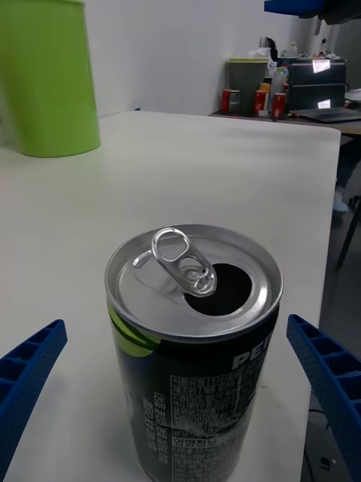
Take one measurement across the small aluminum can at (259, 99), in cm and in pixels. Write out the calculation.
Real span ~ 10.7 cm
Opposite edges: (258, 113), (261, 90)
Apparent span = sqrt((261 - 258)**2 + (113 - 90)**2) = 23 px
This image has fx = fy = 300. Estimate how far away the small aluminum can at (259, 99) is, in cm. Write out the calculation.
Depth = focal length * real span / apparent span = 300 * 10.7 / 23 = 139.6 cm
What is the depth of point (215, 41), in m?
1.294
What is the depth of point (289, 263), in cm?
25.9
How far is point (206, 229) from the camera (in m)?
0.111
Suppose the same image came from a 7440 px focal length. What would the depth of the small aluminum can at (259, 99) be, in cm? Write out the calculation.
Depth = focal length * real span / apparent span = 7440 * 10.7 / 23 = 3461.2 cm
